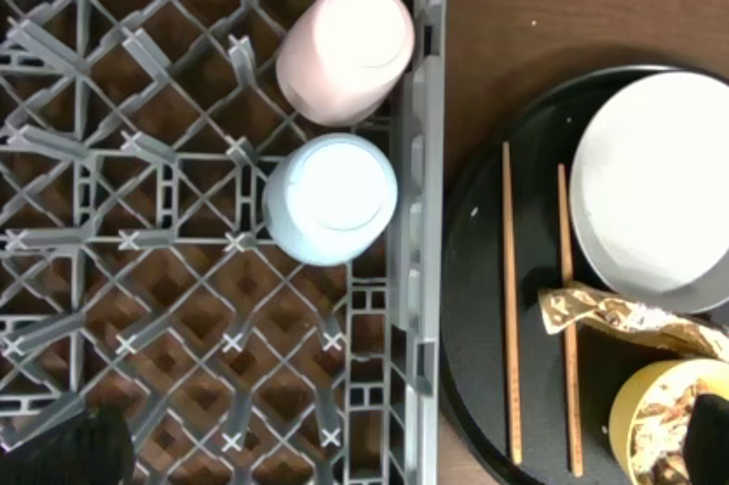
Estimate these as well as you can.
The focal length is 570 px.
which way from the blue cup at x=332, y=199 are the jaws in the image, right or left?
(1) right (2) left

1

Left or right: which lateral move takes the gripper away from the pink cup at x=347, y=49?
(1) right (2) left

1

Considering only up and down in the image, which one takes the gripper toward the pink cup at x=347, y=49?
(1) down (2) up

2

